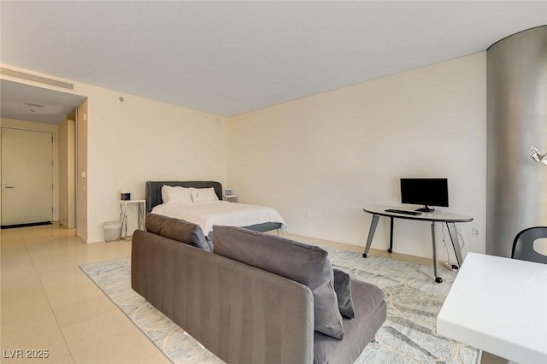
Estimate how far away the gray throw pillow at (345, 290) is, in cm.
136.4
